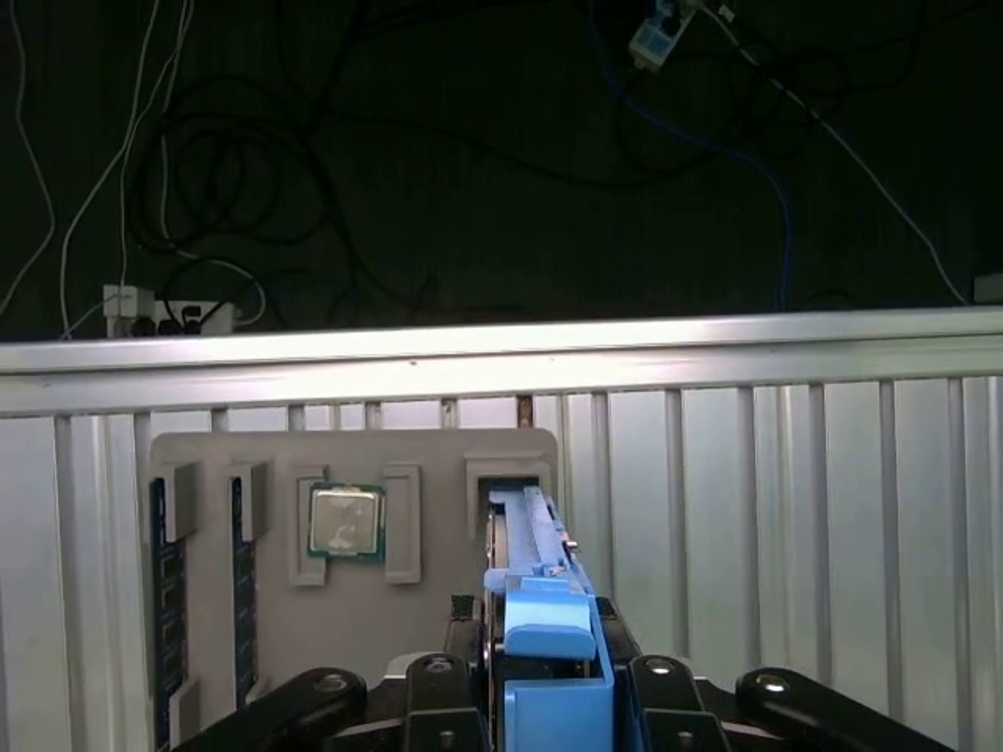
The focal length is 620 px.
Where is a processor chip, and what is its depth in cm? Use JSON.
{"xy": [347, 513], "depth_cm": 30.5}
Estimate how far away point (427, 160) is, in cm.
115.7
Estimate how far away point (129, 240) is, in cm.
114.2
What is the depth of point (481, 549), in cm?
31.8
